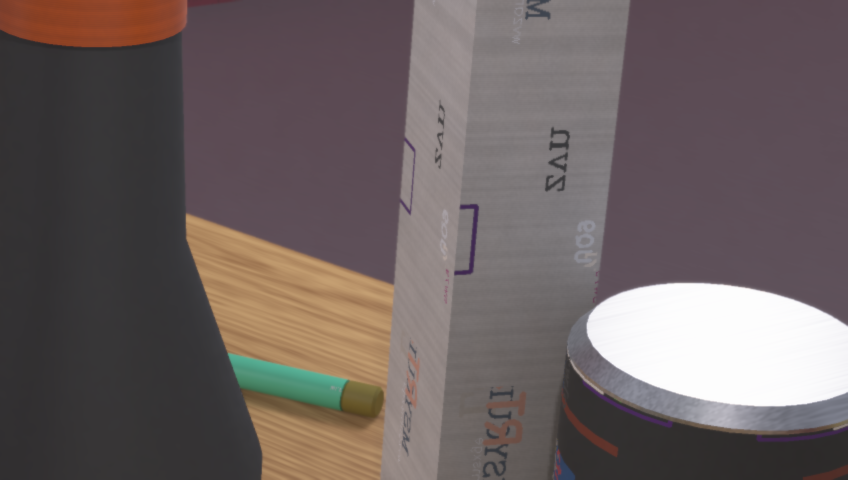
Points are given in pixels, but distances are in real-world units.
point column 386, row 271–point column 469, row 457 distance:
75.9 inches
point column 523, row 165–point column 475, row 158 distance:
0.5 inches
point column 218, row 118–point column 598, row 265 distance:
96.2 inches
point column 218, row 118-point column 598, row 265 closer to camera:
point column 598, row 265
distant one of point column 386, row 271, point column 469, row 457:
point column 386, row 271
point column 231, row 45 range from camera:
128.0 inches
